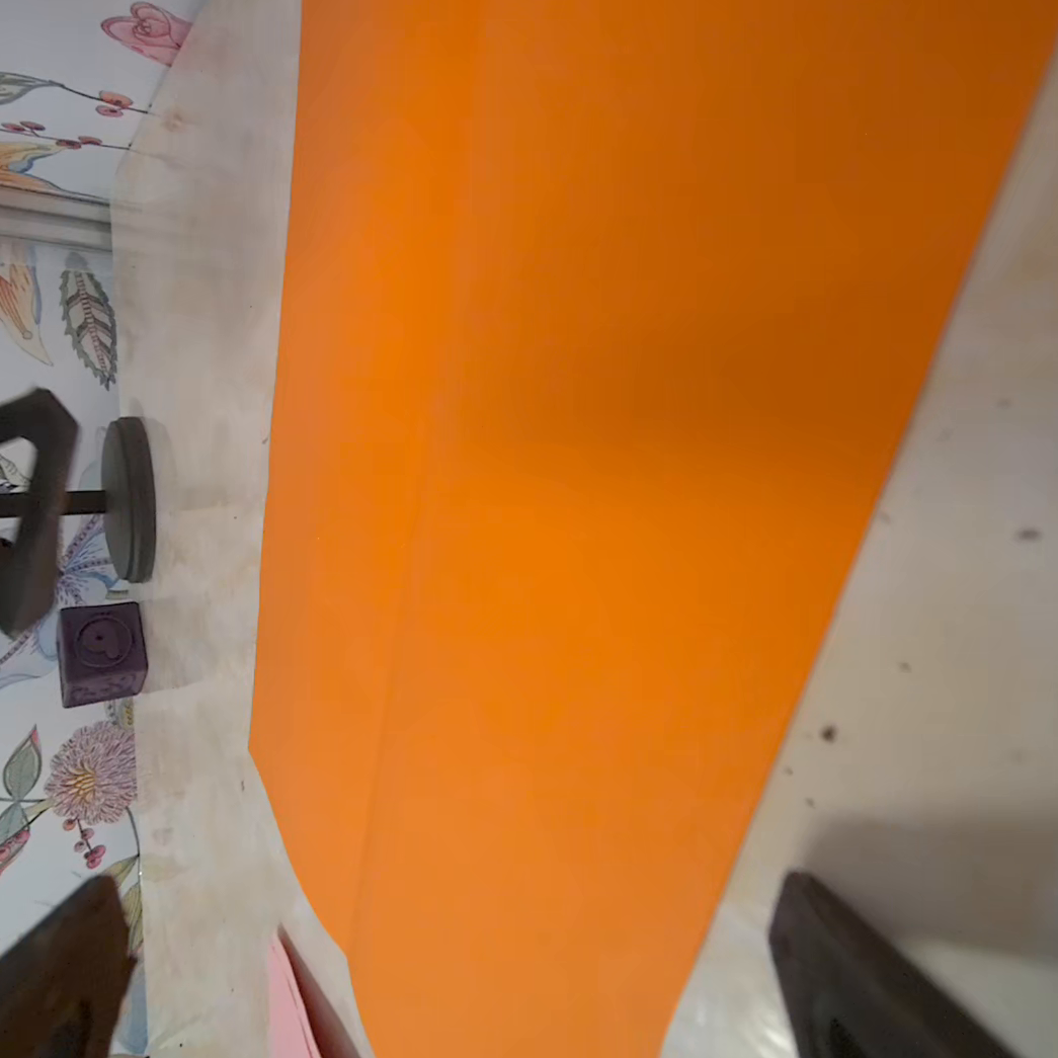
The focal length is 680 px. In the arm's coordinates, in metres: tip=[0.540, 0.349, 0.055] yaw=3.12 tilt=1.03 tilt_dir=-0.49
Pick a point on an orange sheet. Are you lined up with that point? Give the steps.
Orange sheet: at (648, 177)
Spot straight below the gripper: (637, 850)
Offset right in the image ≈ 0.002 m
Offset up in the image ≈ 0.103 m
Image right, in the arm's axes = (cos(yaw), sin(yaw)) = (cos(3.12), sin(3.12)) = (-1.000, 0.022)
Image up, in the arm's axes = (-sin(yaw), cos(yaw)) = (-0.022, -1.000)
Move = offset right × image right + offset up × image up = 0.002 × (-1.000, 0.022) + 0.103 × (-0.022, -1.000) = (-0.004, -0.103) m
New position = tip + move = (0.540, 0.349) + (-0.004, -0.103) = (0.536, 0.246) m
Length of the move = √((-0.004)² + (-0.103)²) = 0.103 m
Lined up (within 0.02 m)? 0.103 ≥ 0.02, so no
